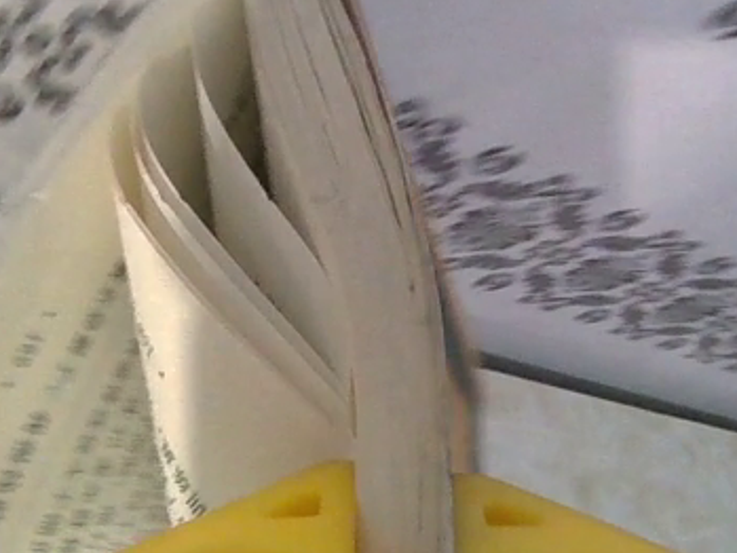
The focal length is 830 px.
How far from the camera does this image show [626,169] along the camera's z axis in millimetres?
240

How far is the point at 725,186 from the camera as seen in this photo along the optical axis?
0.819 feet

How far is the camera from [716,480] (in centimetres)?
44.2

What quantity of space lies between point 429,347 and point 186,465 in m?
0.05

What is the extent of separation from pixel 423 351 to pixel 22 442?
0.07 metres

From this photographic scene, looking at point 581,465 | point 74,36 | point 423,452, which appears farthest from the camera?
point 581,465

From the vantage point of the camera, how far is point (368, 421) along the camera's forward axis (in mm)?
84

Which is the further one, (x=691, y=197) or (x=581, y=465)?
(x=581, y=465)

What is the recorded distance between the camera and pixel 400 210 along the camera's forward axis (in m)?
0.09

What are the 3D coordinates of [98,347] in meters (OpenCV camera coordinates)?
(-0.041, 0.011, 0.129)

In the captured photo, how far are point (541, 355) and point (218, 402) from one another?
0.28m

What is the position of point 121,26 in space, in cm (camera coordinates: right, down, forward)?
(-5.4, -5.4, 17.8)

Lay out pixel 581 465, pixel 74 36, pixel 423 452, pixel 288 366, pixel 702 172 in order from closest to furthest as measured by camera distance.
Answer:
1. pixel 423 452
2. pixel 288 366
3. pixel 74 36
4. pixel 702 172
5. pixel 581 465

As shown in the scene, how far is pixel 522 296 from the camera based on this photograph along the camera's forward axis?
321 millimetres

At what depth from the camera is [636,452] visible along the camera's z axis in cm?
40.3

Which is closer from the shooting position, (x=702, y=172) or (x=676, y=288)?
(x=702, y=172)

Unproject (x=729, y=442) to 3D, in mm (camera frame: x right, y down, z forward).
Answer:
(203, 93, 466)

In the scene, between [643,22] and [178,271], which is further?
[643,22]

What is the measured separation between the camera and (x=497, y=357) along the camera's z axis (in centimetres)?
36.8

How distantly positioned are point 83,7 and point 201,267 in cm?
8.8

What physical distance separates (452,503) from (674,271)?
0.812 ft

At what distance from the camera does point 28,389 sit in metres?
0.13

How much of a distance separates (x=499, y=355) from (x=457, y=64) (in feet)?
0.65
